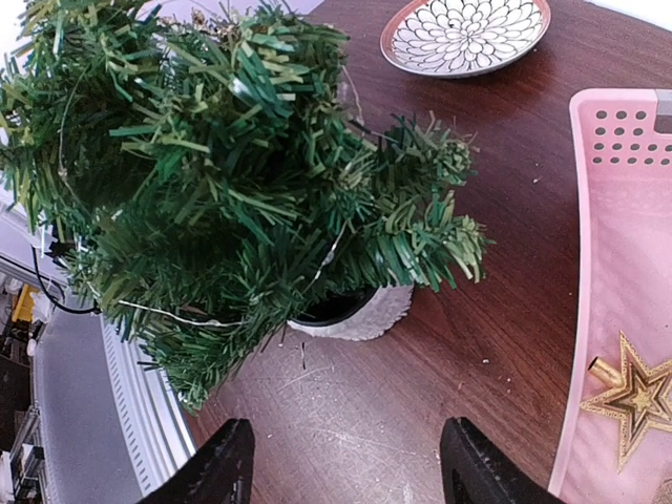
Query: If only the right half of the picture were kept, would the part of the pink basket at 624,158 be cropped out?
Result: No.
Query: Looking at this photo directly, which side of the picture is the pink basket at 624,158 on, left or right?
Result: Right.
